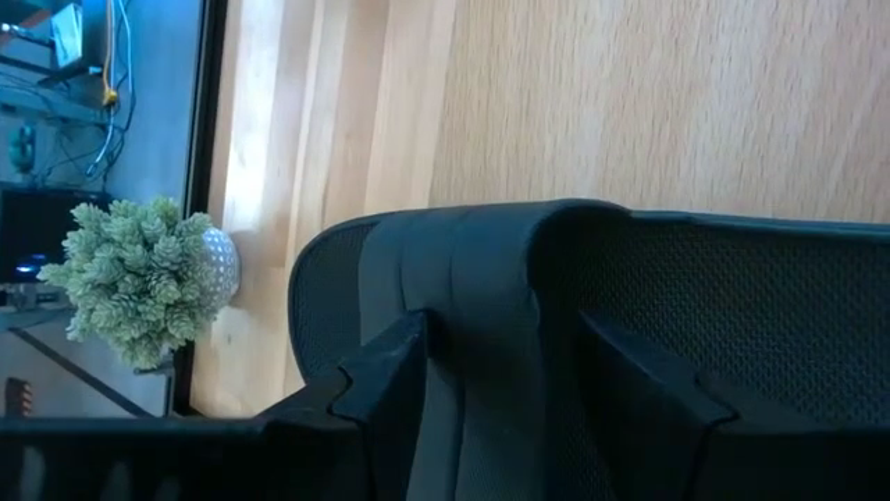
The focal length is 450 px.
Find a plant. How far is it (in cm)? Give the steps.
Pixel: (134, 276)
Endpoints: (122, 203), (132, 365)
Span in the image = sqrt((132 - 122)^2 + (365 - 203)^2) = 162 px
True span: about 14.8 cm
Distance from the camera = focal length * true span / span in the image = 450 * 14.8 / 162 = 41.1 cm
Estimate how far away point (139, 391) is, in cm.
229.8
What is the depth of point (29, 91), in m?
2.56
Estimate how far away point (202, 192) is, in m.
0.51
